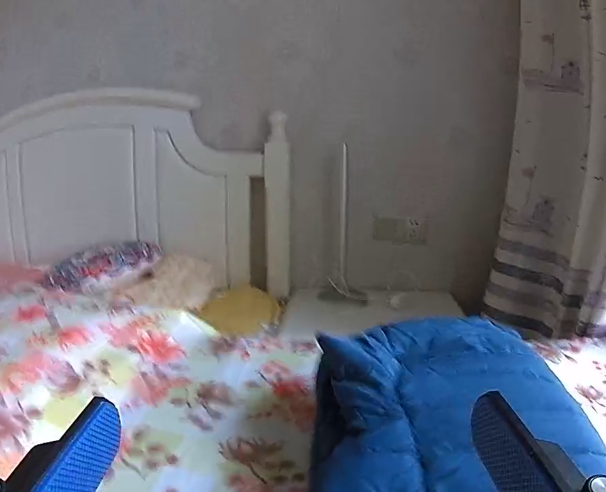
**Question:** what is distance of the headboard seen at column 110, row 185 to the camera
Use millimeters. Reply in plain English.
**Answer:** From where the picture was taken, the headboard seen at column 110, row 185 is about 1330 millimeters away.

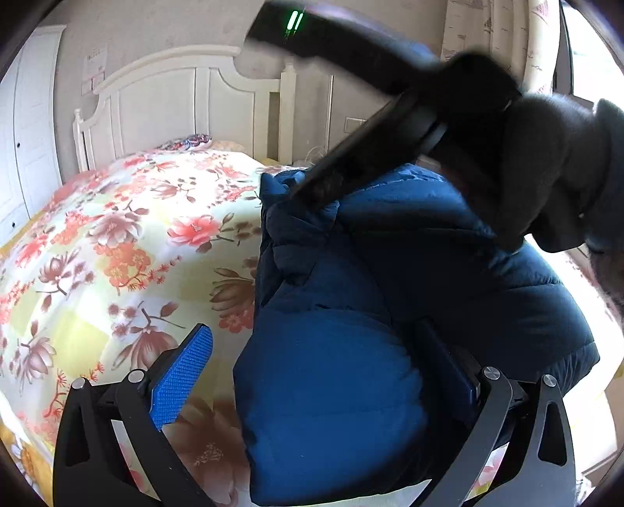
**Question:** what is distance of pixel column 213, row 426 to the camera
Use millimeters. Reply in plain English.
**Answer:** From where the picture was taken, pixel column 213, row 426 is about 118 millimeters away.

